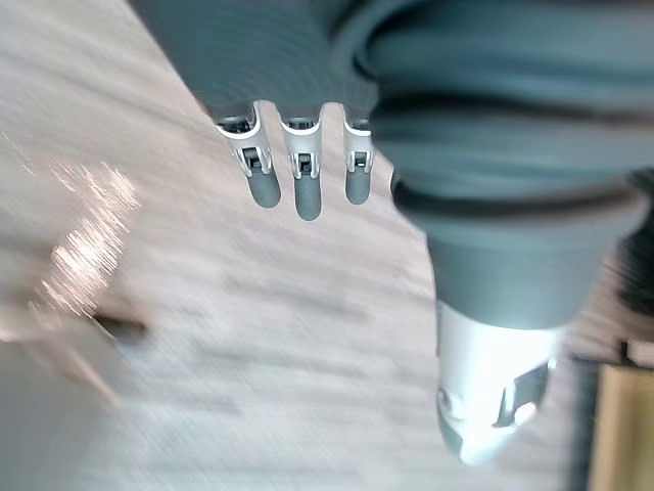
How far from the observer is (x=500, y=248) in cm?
5.8

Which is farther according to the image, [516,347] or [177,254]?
[177,254]

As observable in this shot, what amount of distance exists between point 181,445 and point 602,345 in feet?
4.423

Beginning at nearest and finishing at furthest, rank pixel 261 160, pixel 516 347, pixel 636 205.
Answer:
pixel 636 205, pixel 516 347, pixel 261 160

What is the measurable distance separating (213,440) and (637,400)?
108.8cm

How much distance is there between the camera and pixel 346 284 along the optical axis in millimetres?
682

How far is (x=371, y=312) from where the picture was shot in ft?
2.313

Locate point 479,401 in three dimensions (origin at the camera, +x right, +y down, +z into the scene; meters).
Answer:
(0.045, 0.046, 0.098)

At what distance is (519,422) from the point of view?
0.325 ft

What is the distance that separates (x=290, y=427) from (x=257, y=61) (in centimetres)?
65.0

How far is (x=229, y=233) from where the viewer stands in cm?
56.5

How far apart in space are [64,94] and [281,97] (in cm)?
56.9

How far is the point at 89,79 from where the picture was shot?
47.3cm

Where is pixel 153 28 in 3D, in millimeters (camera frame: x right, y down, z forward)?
(-39, -48, 66)

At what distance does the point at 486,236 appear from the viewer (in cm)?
5.6

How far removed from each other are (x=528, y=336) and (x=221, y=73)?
10.2 centimetres

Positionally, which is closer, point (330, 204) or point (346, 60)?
point (346, 60)

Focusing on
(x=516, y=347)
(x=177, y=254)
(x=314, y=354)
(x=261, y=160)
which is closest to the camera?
(x=516, y=347)

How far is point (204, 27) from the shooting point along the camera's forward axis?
6.6 cm

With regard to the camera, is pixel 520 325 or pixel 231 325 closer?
pixel 520 325

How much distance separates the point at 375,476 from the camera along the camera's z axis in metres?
0.679

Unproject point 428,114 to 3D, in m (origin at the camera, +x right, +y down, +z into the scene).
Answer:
(0.015, -0.023, 0.050)

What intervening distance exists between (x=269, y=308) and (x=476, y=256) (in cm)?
56.8
